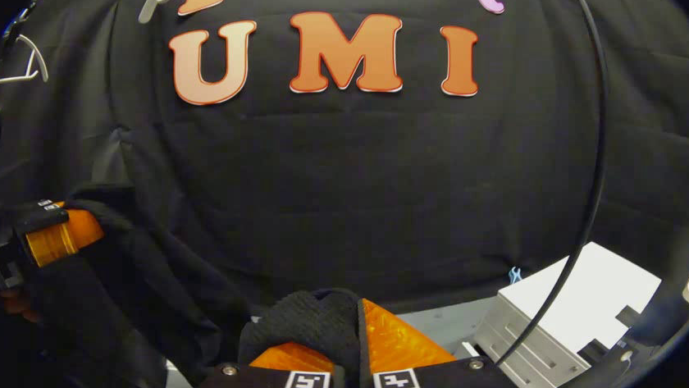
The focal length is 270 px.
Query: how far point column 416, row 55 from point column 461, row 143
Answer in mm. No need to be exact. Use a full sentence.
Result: The 3D distance between point column 416, row 55 and point column 461, row 143 comes to 397 mm.
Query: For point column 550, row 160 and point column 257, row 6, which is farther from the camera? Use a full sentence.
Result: Between point column 550, row 160 and point column 257, row 6, the object deeper in the scene is point column 550, row 160.
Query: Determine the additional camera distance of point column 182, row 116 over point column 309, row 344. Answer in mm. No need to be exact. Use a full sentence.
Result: Point column 182, row 116 is farther from the camera than point column 309, row 344 by 624 mm.
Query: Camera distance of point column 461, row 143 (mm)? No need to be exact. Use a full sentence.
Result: Point column 461, row 143 has a depth from the camera of 886 mm.
